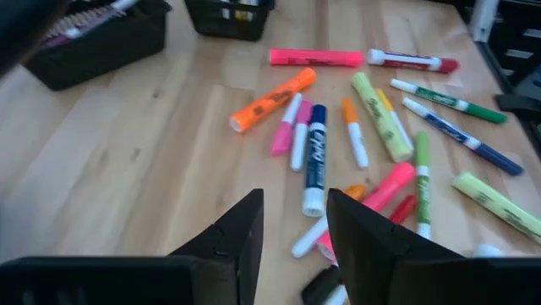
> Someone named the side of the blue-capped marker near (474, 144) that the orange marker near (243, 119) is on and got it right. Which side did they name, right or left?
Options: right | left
left
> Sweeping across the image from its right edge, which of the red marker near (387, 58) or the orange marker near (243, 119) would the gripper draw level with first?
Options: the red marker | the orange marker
the red marker
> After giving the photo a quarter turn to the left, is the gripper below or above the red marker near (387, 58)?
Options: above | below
below
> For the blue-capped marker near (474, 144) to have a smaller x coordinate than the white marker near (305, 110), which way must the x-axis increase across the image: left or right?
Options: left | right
left
